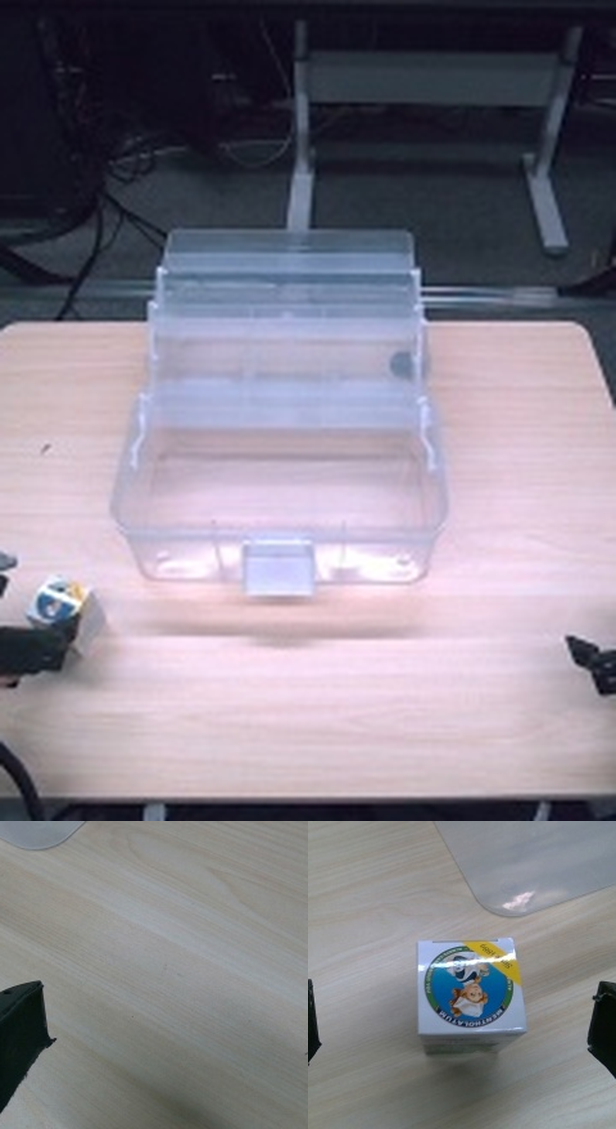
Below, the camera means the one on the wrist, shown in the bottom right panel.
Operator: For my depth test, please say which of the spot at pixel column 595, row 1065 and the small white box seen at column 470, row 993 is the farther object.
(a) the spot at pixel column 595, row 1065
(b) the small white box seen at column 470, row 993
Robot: a
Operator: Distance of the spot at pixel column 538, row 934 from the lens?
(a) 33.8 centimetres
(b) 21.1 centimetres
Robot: b
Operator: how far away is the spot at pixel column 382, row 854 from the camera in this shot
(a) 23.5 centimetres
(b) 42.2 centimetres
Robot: a
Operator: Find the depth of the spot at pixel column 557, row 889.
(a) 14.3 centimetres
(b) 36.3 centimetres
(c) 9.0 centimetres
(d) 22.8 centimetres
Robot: d
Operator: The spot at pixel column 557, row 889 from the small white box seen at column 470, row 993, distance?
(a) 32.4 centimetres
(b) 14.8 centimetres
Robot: b
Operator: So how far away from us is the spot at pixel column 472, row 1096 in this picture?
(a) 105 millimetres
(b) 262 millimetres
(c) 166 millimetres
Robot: c
